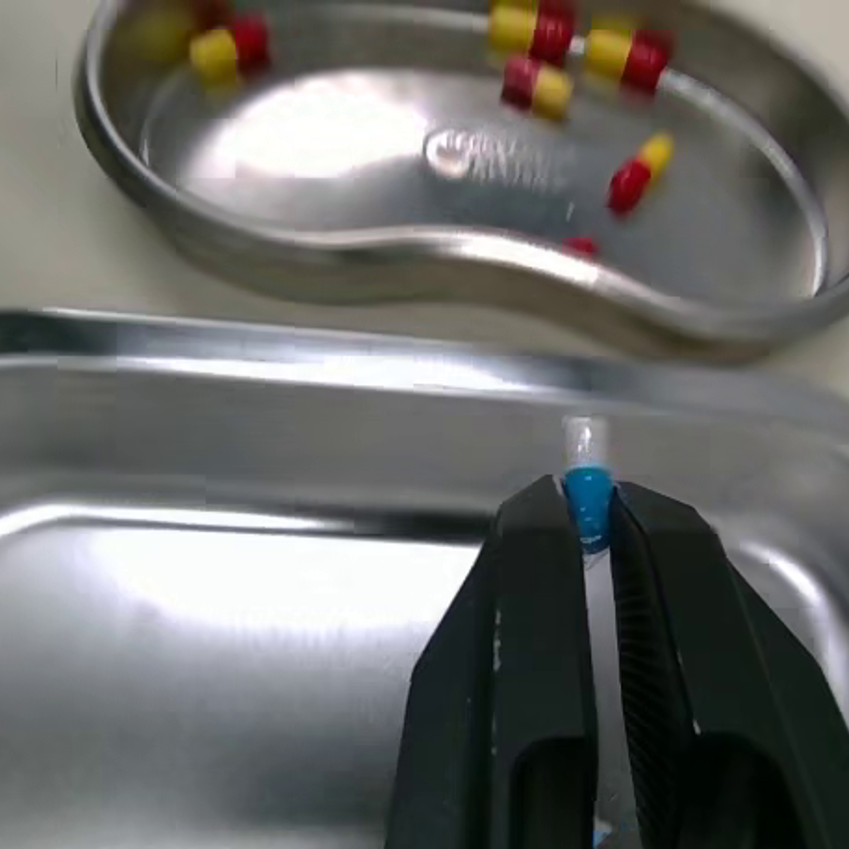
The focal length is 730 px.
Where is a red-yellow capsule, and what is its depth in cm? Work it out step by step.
Location: (538, 88)
Edge pixels: (504, 75), (570, 99)
Span in pixels = √((570 − 504)² + (99 − 75)²) = 70 px
Physical span ≈ 1.9 cm
Distance = focal length × physical span / span in pixels = 730 × 1.9 / 70 = 19.8 cm
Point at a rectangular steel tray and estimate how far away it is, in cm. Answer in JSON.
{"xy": [212, 527], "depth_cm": 12.6}
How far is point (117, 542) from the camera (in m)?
0.123
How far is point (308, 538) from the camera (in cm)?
13.0
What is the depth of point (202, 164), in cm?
16.5
